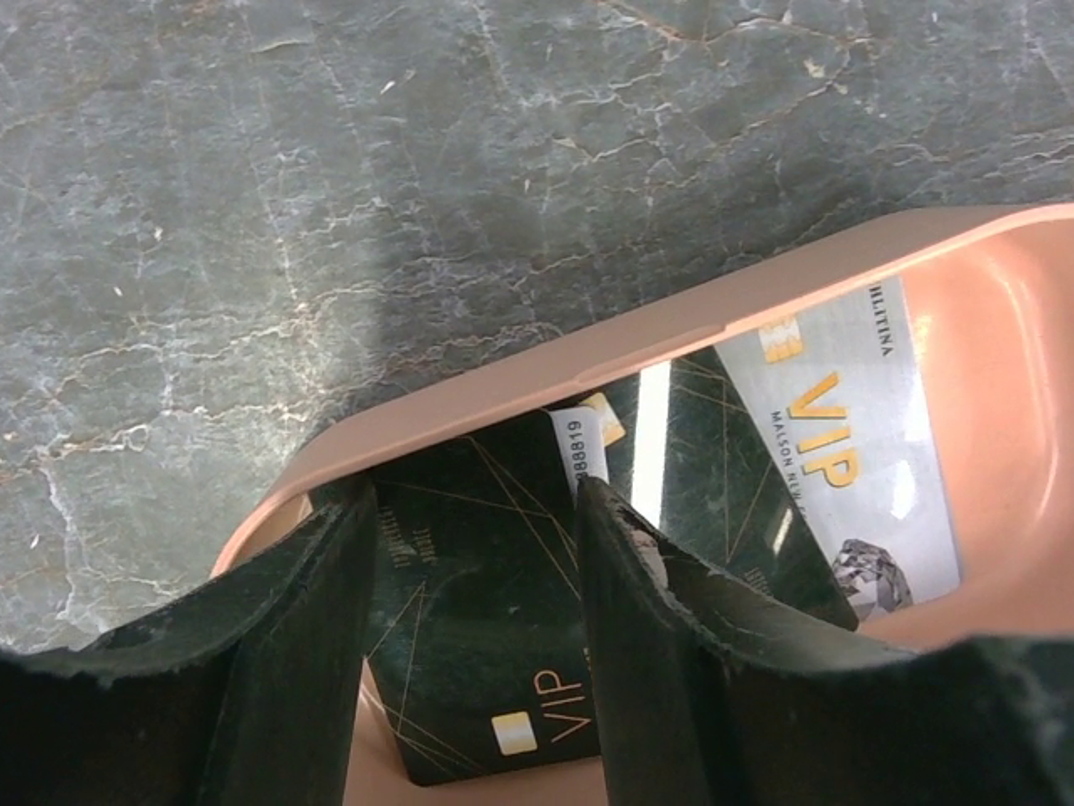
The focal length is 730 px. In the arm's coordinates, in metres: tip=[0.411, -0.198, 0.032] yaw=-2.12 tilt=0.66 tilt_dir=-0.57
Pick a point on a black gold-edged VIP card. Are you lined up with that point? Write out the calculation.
Black gold-edged VIP card: at (474, 628)
Spot straight below the gripper: (473, 494)
Offset right in the picture ≈ 0.000 m
Offset up in the picture ≈ -0.031 m
Picture right, in the arm's axes = (cos(yaw), sin(yaw)) = (cos(-2.12), sin(-2.12)) = (-0.522, -0.853)
Picture up, in the arm's axes = (-sin(yaw), cos(yaw)) = (0.853, -0.522)
Move = offset right × picture right + offset up × picture up = 0.000 × (-0.522, -0.853) + (-0.031) × (0.853, -0.522) = (-0.026, 0.016) m
Goal = tip + move = (0.411, -0.198) + (-0.026, 0.016) = (0.385, -0.182) m
Length of the move = √((-0.026)² + 0.016²) = 0.031 m
Lined up (within 0.02 m)? 0.031 ≥ 0.02, so no
